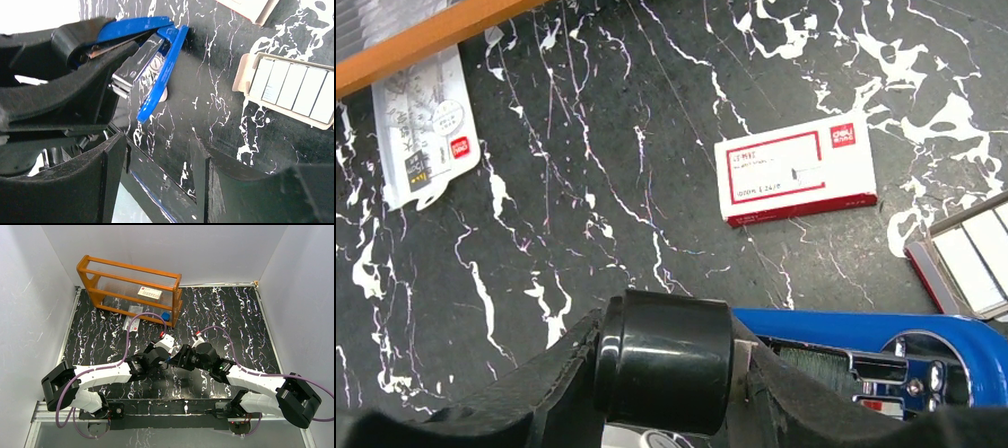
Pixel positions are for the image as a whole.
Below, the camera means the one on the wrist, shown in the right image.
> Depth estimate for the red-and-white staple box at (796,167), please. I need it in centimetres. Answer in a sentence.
Relative to the camera, the red-and-white staple box at (796,167) sits at a depth of 21.7 cm.
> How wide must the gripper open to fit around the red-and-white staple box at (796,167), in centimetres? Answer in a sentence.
The red-and-white staple box at (796,167) has a width of 4.0 cm.
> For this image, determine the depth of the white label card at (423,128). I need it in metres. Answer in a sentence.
The camera is separated from the white label card at (423,128) by 0.329 m.
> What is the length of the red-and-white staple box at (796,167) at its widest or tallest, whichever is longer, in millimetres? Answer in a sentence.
The true length of the red-and-white staple box at (796,167), not its pixel size, is 67 mm.
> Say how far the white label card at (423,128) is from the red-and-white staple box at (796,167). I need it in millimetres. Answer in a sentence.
The segment joining the white label card at (423,128) and the red-and-white staple box at (796,167) has a length of 255 mm.
